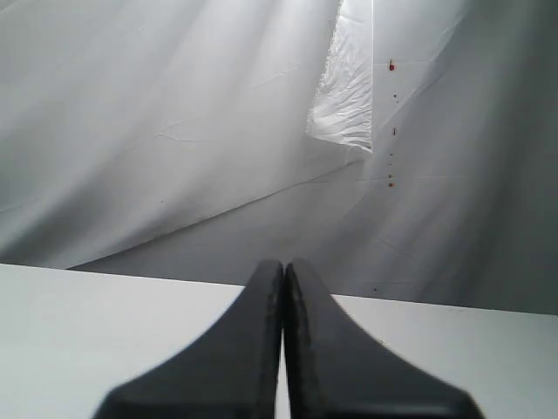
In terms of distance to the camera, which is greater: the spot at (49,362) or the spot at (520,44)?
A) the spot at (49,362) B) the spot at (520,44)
B

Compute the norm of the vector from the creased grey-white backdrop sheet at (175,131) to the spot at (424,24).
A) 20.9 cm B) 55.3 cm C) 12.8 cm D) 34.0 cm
B

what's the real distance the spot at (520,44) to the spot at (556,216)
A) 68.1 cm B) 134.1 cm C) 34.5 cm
C

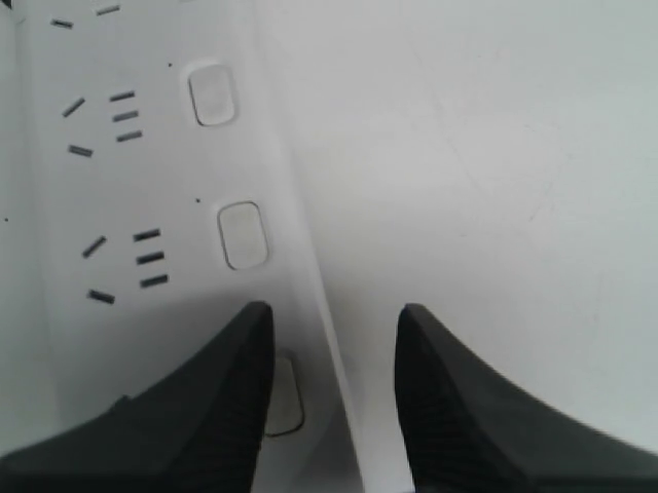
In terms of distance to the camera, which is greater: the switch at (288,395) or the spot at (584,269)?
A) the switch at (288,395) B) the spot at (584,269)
B

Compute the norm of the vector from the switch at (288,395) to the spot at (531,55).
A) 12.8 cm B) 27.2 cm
A

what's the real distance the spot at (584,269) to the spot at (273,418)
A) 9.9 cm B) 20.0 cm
A

